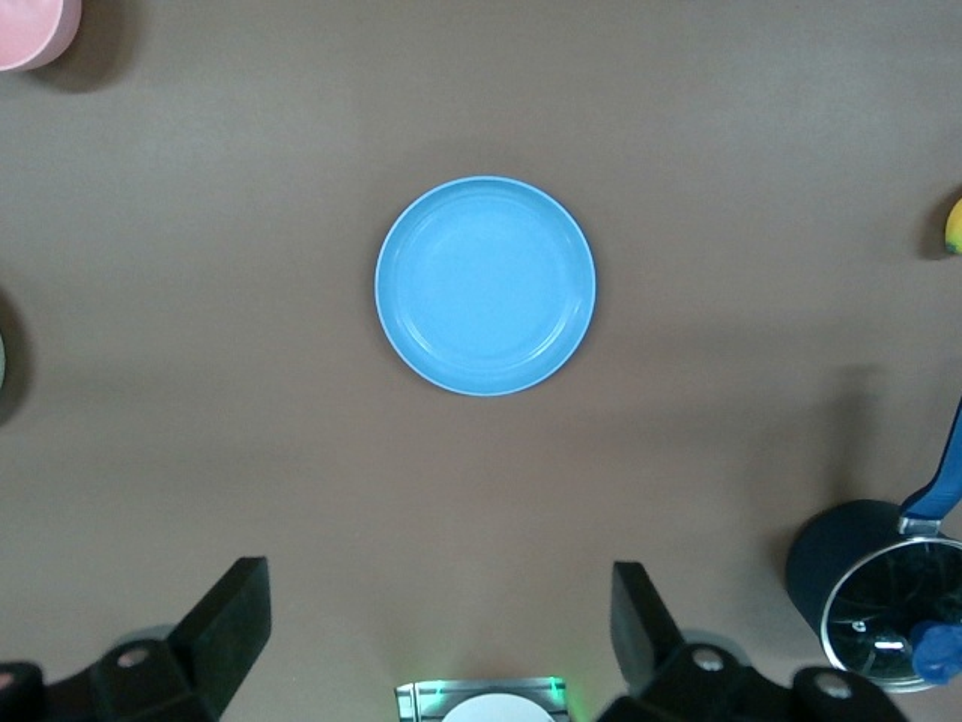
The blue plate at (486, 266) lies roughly 400 mm from the fingertips.
